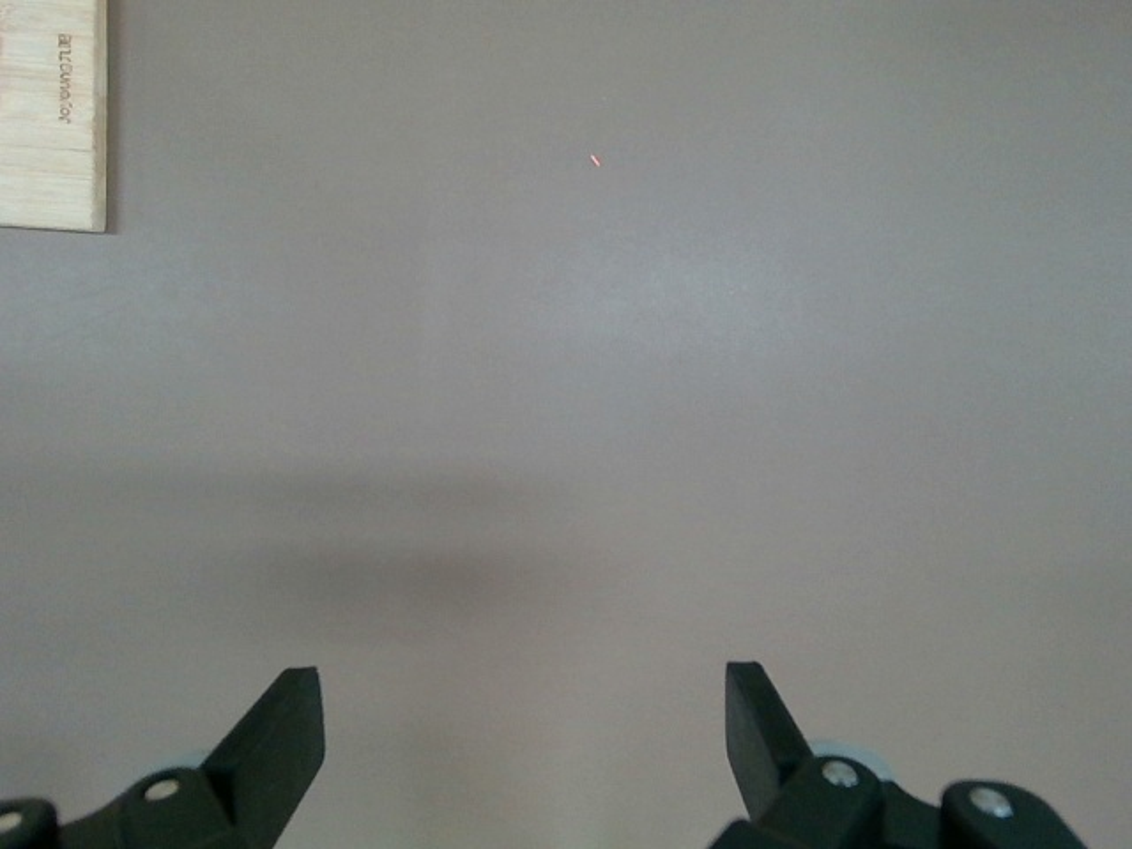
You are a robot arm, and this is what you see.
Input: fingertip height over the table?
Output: 0.443m
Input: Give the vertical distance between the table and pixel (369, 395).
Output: 0.000m
